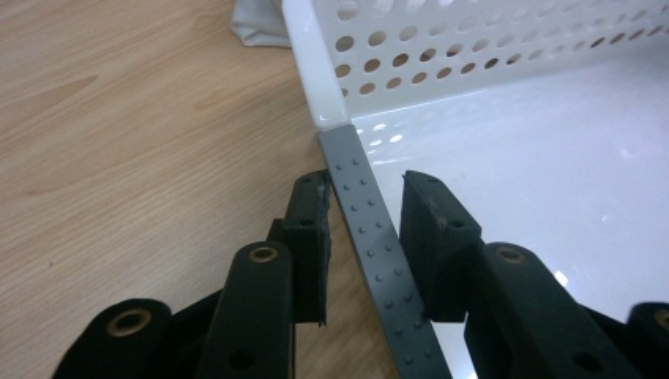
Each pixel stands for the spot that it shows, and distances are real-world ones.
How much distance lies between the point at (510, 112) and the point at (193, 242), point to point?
They're about 0.193 m apart.
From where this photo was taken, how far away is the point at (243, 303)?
It's about 0.059 m away.
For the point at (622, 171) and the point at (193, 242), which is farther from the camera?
I'd go with the point at (622, 171).
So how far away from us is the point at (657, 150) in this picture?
Around 0.204 m.
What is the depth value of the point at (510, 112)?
0.207 m or so.
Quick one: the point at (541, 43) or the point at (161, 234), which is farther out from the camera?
The point at (541, 43), I'd say.
